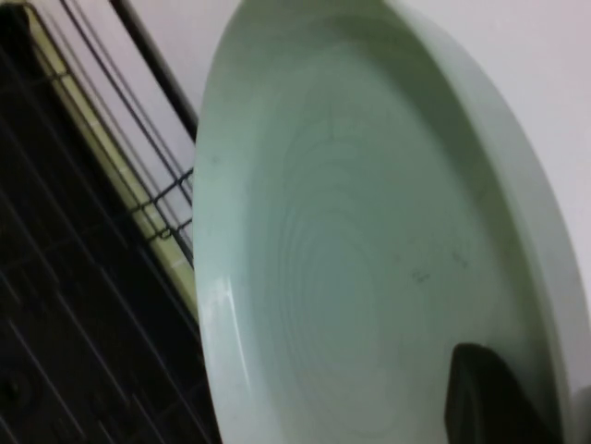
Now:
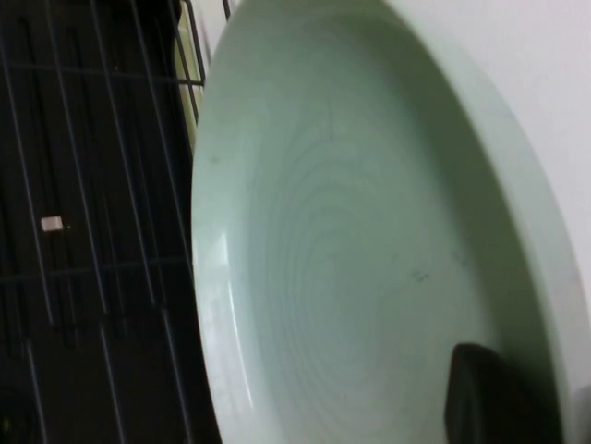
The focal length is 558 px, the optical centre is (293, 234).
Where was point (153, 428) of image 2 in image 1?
[130, 355]
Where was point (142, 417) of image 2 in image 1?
[119, 350]
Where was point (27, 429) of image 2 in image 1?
[31, 385]
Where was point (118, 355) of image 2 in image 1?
[82, 311]
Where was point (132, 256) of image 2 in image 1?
[65, 233]
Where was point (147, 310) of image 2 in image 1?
[93, 271]
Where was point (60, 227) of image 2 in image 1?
out of view
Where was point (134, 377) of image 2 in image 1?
[101, 324]
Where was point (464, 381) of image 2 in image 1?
on the gripper
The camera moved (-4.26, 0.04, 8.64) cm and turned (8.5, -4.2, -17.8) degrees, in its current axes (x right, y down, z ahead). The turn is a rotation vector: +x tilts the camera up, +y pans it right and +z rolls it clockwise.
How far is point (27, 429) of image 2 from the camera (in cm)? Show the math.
In image 1: (31, 385)
Lens distortion: small
Without the rotation = (31, 385) rotated by (-8.5, 4.2, 17.8) degrees = (23, 386)
Shift in y = 386 - 429 = -43 px
Pixels from centre = 386 - 234 = 152 px
Depth = (focal length × move down - pixels from centre × move ahead) / shift = (558 × 0.04 - 152 × 8.64) / (-43) = (22.32 - 1313.28) / (-43) = -1290.96 / (-43) = 30.0 cm
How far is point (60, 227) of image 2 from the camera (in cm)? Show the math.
In image 1: out of view, so can't triangulate
Depth by eye ≈ 33.7 cm
